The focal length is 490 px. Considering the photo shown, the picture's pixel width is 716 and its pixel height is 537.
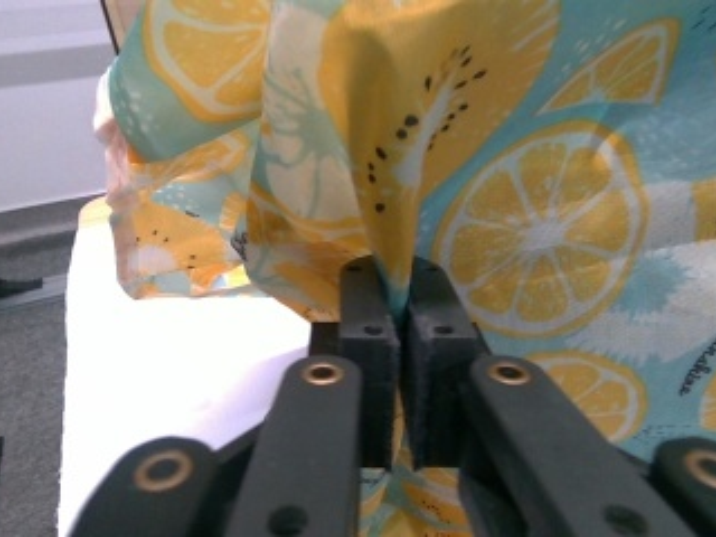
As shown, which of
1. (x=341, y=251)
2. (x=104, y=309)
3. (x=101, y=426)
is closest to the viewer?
(x=341, y=251)

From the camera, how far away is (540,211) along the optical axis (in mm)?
133

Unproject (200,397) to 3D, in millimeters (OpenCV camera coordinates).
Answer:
(-99, 81, 300)

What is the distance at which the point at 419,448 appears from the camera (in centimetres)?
8.6

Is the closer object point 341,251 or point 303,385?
point 303,385

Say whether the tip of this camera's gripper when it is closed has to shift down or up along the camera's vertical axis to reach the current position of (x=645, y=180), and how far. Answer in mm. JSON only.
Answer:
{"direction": "up", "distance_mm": 31}

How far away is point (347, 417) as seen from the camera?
0.063 metres

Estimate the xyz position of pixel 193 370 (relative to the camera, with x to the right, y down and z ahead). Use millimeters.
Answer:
(-108, 67, 315)

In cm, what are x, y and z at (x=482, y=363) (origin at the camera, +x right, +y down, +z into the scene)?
(1.9, 1.5, 7.6)

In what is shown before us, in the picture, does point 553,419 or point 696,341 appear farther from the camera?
point 696,341

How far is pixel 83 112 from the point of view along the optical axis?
1.255 m

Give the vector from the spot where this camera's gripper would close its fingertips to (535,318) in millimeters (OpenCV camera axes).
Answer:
(43, 6, 19)

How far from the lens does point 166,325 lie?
342mm

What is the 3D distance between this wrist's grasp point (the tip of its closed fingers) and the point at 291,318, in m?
0.244

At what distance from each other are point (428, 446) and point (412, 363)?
0.015m

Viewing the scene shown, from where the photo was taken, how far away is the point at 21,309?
3.797 ft

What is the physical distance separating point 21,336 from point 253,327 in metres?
1.046

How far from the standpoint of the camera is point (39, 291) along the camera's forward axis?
119.9 centimetres

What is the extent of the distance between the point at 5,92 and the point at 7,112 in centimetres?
5.1

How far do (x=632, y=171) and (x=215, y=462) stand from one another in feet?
0.416

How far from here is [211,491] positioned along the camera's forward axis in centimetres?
5.7

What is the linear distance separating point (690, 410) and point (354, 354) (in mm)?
132

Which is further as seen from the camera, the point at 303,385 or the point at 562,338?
the point at 562,338

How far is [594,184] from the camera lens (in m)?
0.132

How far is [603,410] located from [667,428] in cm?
2.6

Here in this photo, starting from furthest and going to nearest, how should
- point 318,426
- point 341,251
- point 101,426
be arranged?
point 101,426
point 341,251
point 318,426

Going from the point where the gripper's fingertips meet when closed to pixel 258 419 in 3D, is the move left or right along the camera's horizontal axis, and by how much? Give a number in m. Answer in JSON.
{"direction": "left", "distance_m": 0.065}
